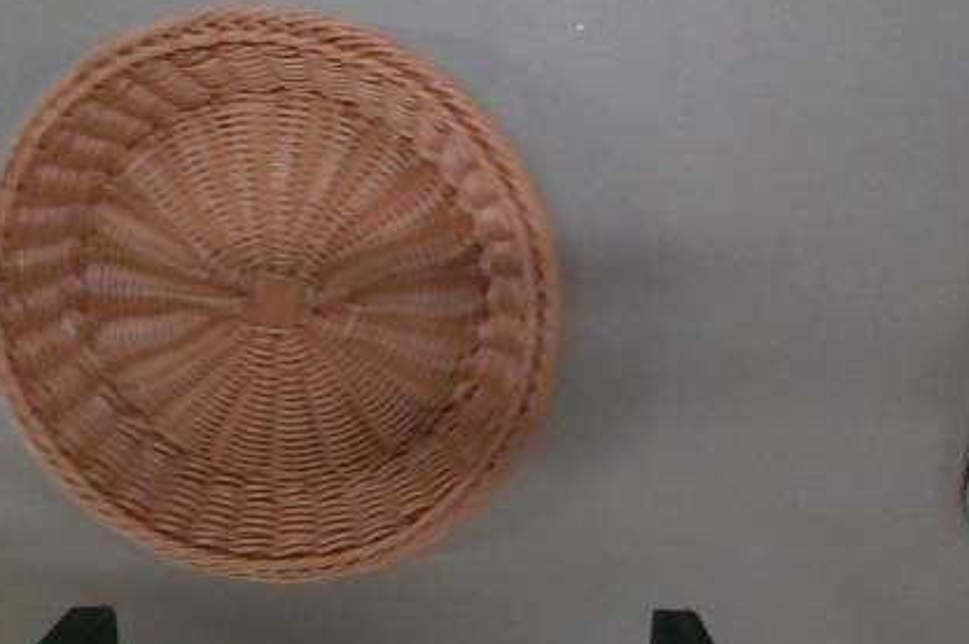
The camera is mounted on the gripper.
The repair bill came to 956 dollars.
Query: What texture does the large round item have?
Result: Woven, wicker-like
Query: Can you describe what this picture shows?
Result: A round, brownish-orange wicker basket sits on a plain grey surface, with two dark gripper tips showing at the bottom edge.
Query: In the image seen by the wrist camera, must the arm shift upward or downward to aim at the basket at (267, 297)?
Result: Up.
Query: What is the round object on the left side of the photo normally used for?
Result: It is normally used for holding or serving things such as bread or fruit.
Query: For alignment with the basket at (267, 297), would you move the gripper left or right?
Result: Left.
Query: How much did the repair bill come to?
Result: The repair bill came to 956 dollars.
